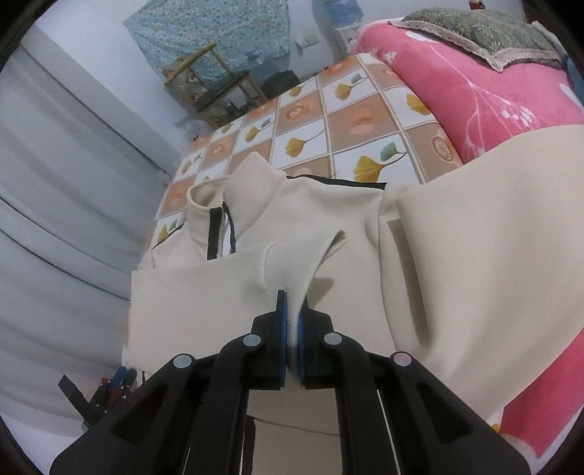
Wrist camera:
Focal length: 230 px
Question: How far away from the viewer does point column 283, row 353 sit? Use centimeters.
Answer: 7.6 cm, roughly.

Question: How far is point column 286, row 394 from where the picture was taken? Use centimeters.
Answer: Depth: 16.2 cm.

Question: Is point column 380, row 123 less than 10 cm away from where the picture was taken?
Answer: no

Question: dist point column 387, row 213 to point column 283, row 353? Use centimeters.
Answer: Just about 15.9 cm.

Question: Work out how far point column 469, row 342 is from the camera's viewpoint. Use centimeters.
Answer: Looks like 10.3 cm.

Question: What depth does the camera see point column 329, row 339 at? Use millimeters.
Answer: Approximately 78 mm.

